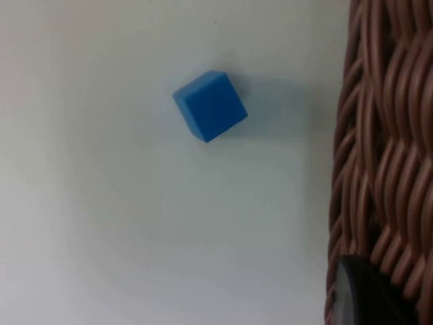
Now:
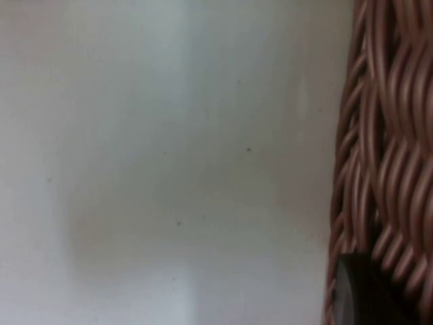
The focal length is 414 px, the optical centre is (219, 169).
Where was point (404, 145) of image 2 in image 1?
moved
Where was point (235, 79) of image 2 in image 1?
out of view
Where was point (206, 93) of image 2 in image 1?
out of view
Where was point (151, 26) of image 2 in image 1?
out of view
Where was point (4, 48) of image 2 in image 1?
out of view
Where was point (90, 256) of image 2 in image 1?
out of view
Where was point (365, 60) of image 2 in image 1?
moved
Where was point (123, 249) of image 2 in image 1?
out of view
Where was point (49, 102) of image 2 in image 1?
out of view
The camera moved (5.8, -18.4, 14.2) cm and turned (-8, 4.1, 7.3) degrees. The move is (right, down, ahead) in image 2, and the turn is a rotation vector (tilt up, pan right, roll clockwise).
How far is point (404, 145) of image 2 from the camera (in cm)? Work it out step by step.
Match in image 1: it moved, so can't triangulate
Estimated depth ≈ 10.3 cm
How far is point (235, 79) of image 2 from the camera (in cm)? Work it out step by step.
Match in image 1: out of view, so can't triangulate
Estimated depth ≈ 11.3 cm
